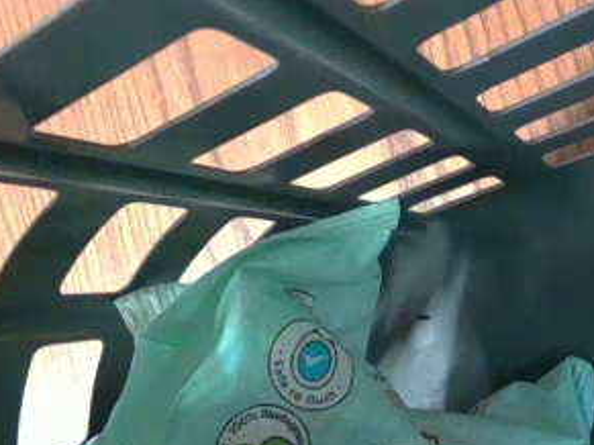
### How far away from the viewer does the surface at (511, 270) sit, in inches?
The surface at (511, 270) sits about 6.2 inches away.

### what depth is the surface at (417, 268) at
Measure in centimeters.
16.9 centimeters from the camera.

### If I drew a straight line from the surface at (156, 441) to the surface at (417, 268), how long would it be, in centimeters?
Approximately 9.3 centimeters.

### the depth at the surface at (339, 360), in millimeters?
Its depth is about 98 millimeters.

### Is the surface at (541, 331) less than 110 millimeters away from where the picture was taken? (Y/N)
N.

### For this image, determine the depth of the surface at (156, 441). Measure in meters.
0.095 meters from the camera.

